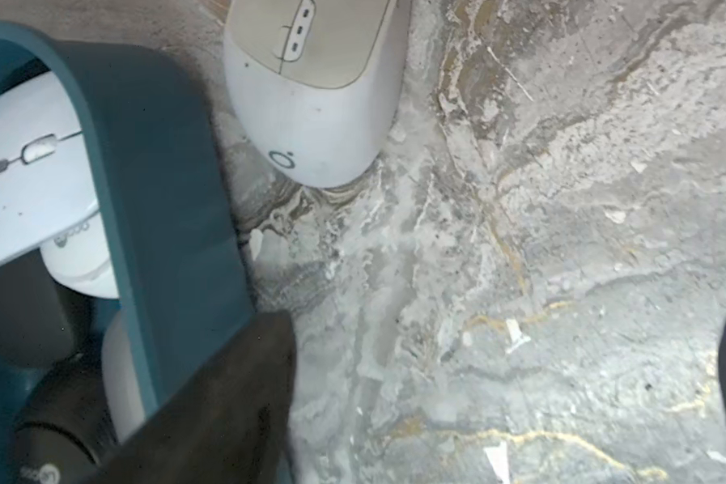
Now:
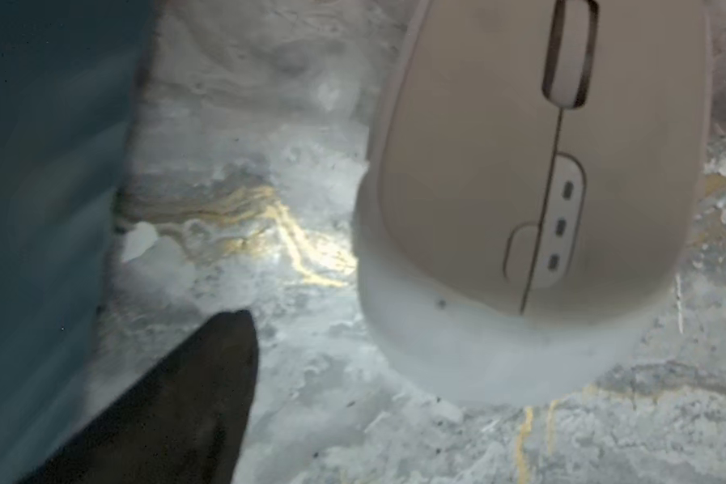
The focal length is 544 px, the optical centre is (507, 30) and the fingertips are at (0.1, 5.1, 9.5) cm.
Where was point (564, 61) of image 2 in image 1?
out of view
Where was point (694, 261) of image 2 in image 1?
[508, 54]
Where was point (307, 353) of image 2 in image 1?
[359, 254]
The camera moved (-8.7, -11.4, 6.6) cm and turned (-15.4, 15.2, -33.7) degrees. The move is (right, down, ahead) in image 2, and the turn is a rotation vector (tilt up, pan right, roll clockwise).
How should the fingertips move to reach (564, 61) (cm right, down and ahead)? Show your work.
Match in image 1: out of view, so can't triangulate
Estimated depth ~ 9.2 cm
Right of the camera = (x - centre x) * depth / focal length = (564 - 507) * 9.2 / 544 = 1.0 cm
Down from the camera = (y - centre y) * depth / focal length = (61 - 30) * 9.2 / 544 = 0.5 cm
From the fingertips = (right, down, depth) - fingertips = (1.0, 0.5, 9.2) - (0.1, 5.1, 9.5) = (0.9, -4.6, -0.3) cm
Between the fingers? no
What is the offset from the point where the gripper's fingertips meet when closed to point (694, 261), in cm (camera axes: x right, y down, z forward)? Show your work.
Match in image 1: (508, 54)
Lens distortion: small
With the camera's turn undone = (508, 54) rotated by (15.4, -15.2, 33.7) degrees = (396, -136)
Parallax in y = -136 - 261 = -397 px
Pixels from centre = -136 - 30 = -166 px
Depth = (focal length * move down - pixels from centre * move ahead) / parallax = (544 * (-11.4) - (-166) * 6.6) / (-397) = (-6201.6 - (-1095.6)) / (-397) = -5106 / (-397) = 12.9 cm
Right of the camera ~ 4.4 cm
Down from the camera ~ 5.1 cm
From the fingertips = (right, down, depth) - fingertips = (4.4, 5.1, 12.9) - (0.1, 5.1, 9.5) = (4.3, 0.0, 3.4) cm
Between the fingers? no
